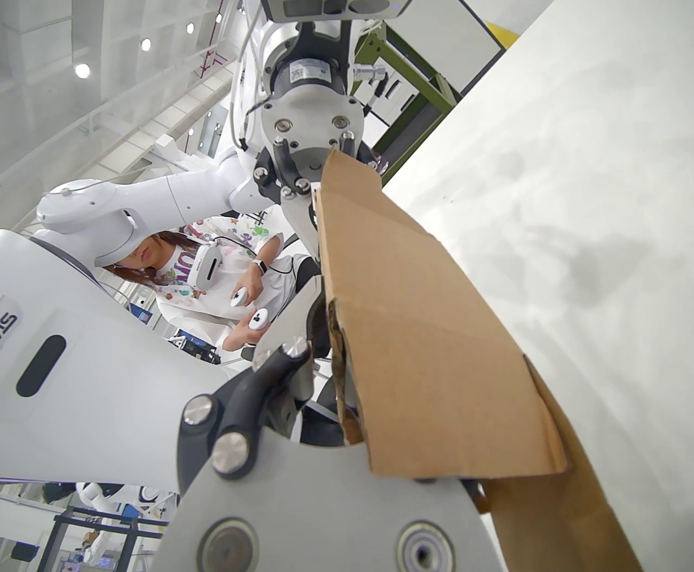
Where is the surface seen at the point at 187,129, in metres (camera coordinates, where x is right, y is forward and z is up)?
(-3.214, 5.402, 3.104)

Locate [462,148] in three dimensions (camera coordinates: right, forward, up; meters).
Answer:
(0.200, 0.408, 0.203)

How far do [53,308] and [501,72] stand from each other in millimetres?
701

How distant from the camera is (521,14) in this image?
114.3cm

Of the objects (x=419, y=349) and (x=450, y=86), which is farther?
(x=450, y=86)

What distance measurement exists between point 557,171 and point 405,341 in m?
0.307

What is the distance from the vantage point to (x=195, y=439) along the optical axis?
6.1cm

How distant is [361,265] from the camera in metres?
0.094

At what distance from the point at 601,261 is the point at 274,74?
30.2cm

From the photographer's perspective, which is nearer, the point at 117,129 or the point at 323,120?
the point at 323,120

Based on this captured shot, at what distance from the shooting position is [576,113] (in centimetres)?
25.5

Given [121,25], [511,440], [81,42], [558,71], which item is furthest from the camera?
[121,25]

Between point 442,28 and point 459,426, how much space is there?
1.529 meters

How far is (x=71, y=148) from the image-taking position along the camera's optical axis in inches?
156.02

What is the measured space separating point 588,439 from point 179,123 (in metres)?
7.000

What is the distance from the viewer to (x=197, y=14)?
4898 mm

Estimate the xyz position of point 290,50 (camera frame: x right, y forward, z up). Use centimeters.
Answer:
(-3.4, 18.0, 16.2)

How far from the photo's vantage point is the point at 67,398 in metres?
0.283

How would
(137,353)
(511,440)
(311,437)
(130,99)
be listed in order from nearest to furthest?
1. (511,440)
2. (137,353)
3. (311,437)
4. (130,99)

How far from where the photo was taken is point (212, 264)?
34.54 inches

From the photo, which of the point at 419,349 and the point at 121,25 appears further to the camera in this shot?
the point at 121,25

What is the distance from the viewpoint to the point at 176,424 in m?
0.387

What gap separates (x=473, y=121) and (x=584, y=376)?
394 mm
